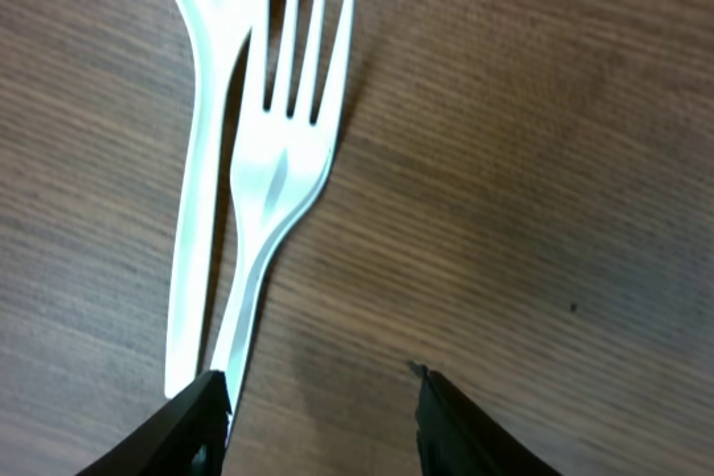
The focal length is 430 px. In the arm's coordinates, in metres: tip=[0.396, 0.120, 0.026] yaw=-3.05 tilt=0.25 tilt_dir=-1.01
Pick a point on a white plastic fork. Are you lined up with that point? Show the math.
White plastic fork: pixel (282, 172)
Spot straight below the gripper: (337, 323)
Offset right in the image ≈ -0.015 m
Offset up in the image ≈ 0.046 m
Image right, in the arm's axes = (cos(yaw), sin(yaw)) = (cos(-3.05), sin(-3.05)) = (-0.996, -0.091)
Image up, in the arm's axes = (-sin(yaw), cos(yaw)) = (0.091, -0.996)
Move = offset right × image right + offset up × image up = -0.015 × (-0.996, -0.091) + 0.046 × (0.091, -0.996) = (0.019, -0.044) m
Goal = tip + move = (0.396, 0.120) + (0.019, -0.044) = (0.415, 0.076) m
Distance to move = √(0.019² + (-0.044)²) = 0.048 m
Lined up (within 0.02 m)? 0.048 ≥ 0.02, so no
